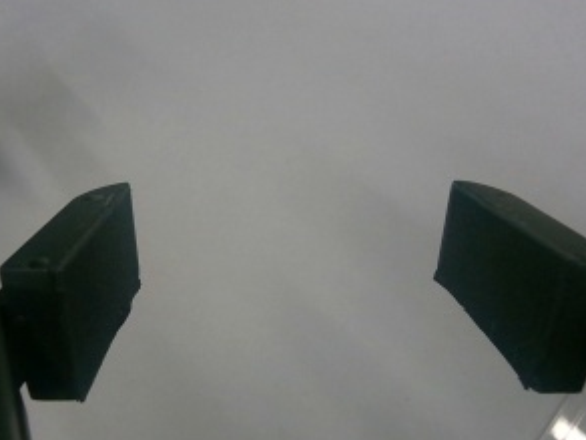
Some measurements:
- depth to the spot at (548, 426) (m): 0.171
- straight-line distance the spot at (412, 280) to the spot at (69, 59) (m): 0.324
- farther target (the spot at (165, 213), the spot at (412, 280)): spot at (165, 213)
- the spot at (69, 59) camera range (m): 0.349
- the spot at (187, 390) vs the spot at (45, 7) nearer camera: spot at (187, 390)
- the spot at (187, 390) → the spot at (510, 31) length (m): 0.267
